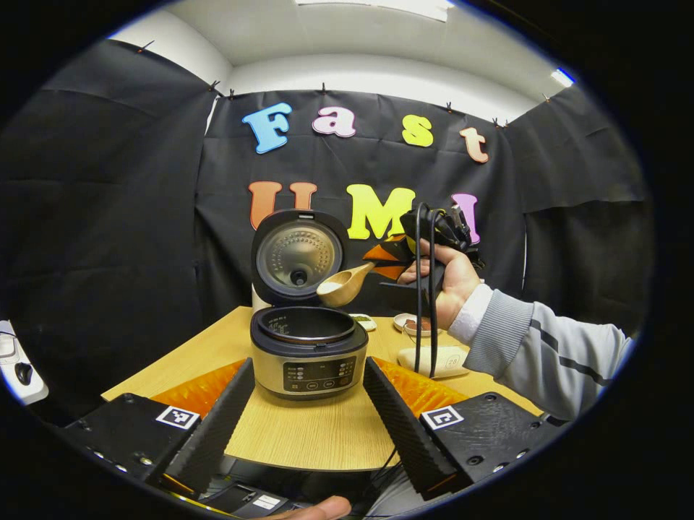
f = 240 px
From this vantage point, how far off is the surface at (295, 185)? Answer in millimetres.
1002
What's the camera depth reading for the surface at (441, 112)? Answer in millimetres.
1054
Out of the surface at (187, 299) and the surface at (309, 269), which one is the farther away?
surface at (187, 299)
Given the surface at (444, 316) and the surface at (358, 235), return the one farther from the camera.
surface at (358, 235)
Can you tell how far the surface at (478, 162) is from the camera? Answer in millimetres.
1078
Work out how far the surface at (441, 112) is from the surface at (478, 162). Answer in millimetres.
421
